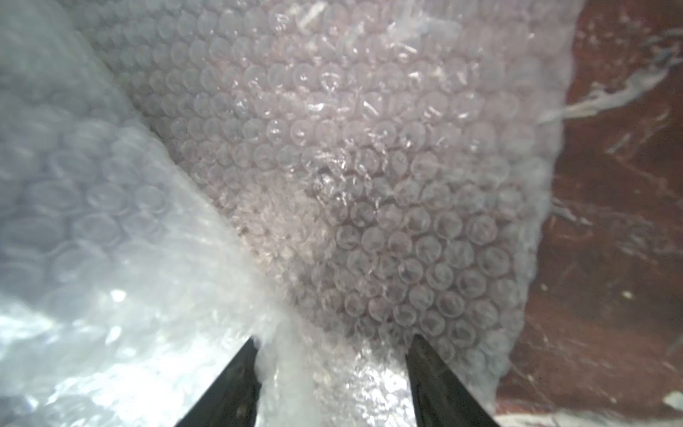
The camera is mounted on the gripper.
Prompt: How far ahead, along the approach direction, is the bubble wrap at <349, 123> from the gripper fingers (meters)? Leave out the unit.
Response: 0.032

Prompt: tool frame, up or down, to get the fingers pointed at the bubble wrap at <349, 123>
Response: up

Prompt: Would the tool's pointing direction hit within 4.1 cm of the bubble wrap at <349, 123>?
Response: No

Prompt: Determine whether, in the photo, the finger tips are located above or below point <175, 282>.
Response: Below

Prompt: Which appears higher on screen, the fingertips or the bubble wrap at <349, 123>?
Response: The bubble wrap at <349, 123>

